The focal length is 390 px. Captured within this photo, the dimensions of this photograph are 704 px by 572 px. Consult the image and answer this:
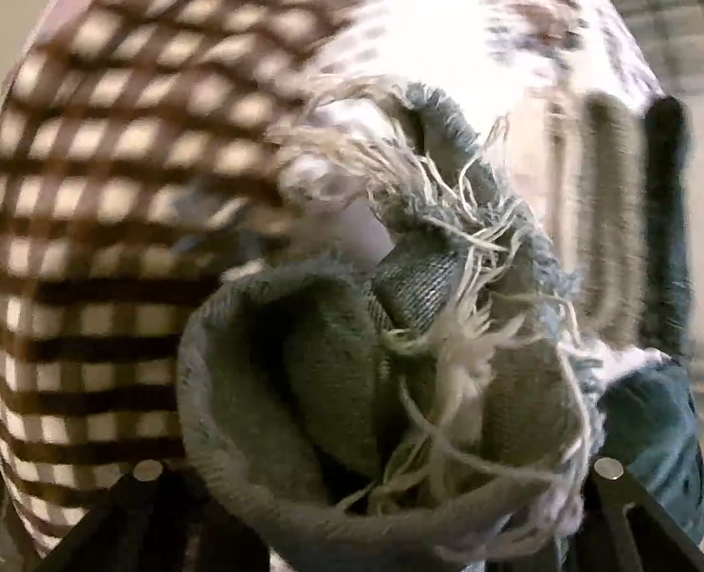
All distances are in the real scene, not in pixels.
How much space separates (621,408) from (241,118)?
30.11 inches

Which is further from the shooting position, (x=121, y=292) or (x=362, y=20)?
(x=362, y=20)

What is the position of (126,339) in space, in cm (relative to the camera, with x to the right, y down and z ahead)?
(-10.9, 2.7, 16.4)

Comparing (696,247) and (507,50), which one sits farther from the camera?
(696,247)

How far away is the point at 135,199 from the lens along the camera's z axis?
0.159 meters

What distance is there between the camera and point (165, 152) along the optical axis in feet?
0.533

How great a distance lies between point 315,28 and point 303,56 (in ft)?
0.073

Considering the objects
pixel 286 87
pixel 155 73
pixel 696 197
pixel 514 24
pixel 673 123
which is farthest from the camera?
pixel 696 197

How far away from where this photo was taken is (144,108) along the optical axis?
6.03 inches

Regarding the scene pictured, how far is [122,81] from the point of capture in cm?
14.5

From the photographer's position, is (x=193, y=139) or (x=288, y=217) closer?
(x=193, y=139)

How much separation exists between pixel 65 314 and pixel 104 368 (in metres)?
0.032

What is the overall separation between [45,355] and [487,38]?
0.418 metres

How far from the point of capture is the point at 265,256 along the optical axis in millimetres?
198

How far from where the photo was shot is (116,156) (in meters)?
0.150

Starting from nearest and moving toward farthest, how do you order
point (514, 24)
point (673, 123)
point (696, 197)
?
point (673, 123)
point (514, 24)
point (696, 197)

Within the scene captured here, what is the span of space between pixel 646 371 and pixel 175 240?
35.17 inches

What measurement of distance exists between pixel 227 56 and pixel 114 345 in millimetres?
156

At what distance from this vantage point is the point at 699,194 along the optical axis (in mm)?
1190

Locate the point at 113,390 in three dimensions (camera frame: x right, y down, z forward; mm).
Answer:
(-118, 53, 161)

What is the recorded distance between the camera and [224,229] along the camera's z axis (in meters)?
0.185

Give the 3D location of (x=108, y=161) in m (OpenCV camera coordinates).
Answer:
(-0.115, -0.056, 0.148)

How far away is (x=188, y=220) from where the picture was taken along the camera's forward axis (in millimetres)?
175
